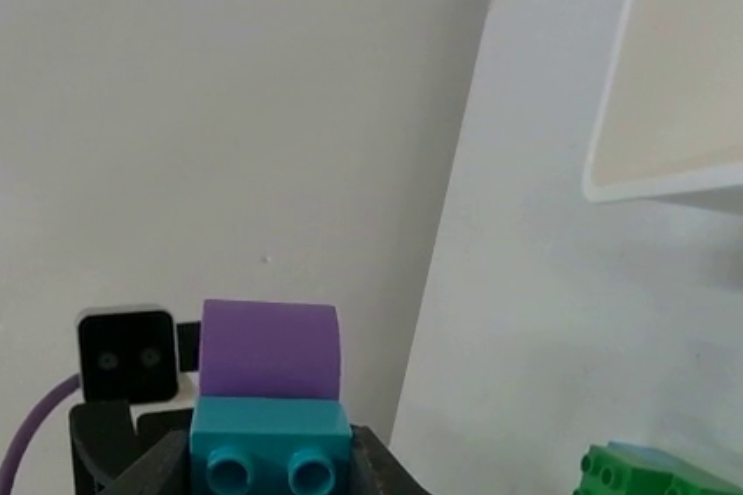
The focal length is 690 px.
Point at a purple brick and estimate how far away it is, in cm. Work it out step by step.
Position in the image: (264, 348)
Edges: (202, 347), (340, 351)
Size in pixels = √((340 - 202)² + (351 - 347)²) = 138 px
Actual size ≈ 3.1 cm
Depth = focal length · actual size / size in pixels = 690 · 3.1 / 138 = 15.5 cm
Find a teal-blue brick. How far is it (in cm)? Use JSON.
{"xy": [268, 457], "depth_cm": 13.2}
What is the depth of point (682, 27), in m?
0.25
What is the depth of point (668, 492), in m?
0.27
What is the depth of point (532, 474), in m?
0.44
